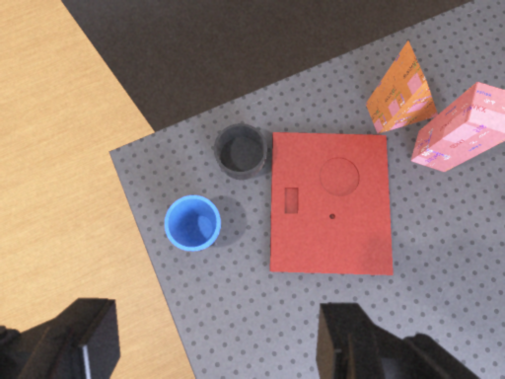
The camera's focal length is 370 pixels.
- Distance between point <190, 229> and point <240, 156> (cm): 10.6 cm
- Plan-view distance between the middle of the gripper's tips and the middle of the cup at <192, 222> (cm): 8.5 cm
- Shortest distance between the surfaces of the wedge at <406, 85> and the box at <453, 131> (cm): 1.2 cm
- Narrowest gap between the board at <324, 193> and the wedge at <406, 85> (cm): 0.5 cm
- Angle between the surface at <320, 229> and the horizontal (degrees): 0°
